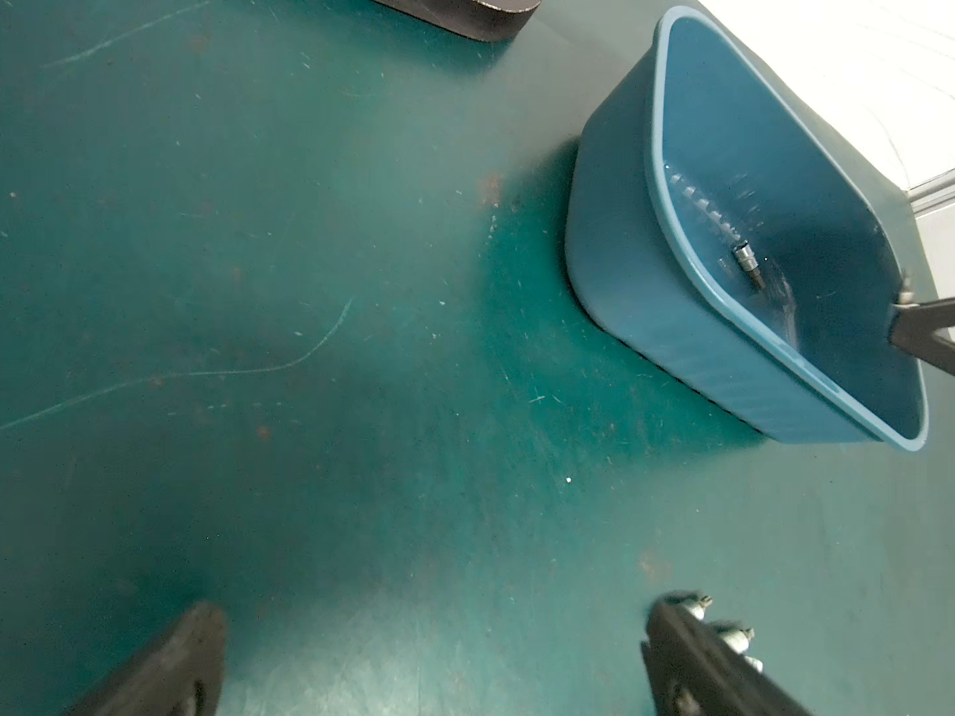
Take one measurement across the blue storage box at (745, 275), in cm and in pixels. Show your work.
Actual size ~ 21.2 cm
Endpoints: (599, 107), (890, 443)
Size in the image = sqrt((890 - 599)**2 + (443 - 107)**2) = 444 px
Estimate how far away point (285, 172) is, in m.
0.160
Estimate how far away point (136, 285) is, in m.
0.129
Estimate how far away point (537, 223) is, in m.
0.220
